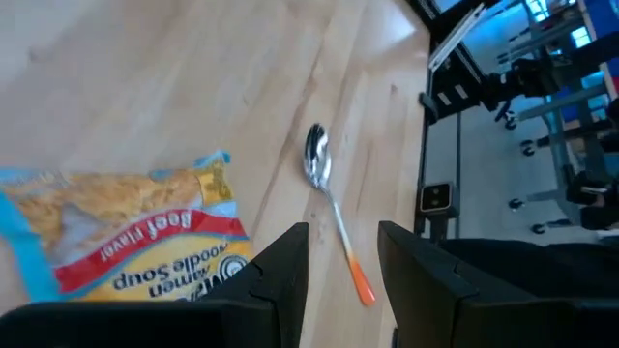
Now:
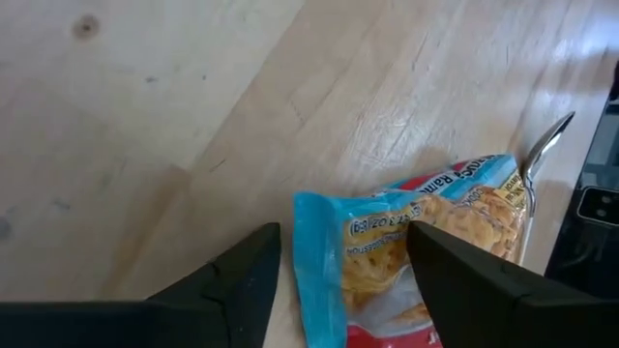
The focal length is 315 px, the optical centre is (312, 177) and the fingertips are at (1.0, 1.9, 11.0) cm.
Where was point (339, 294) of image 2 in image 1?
[35, 237]
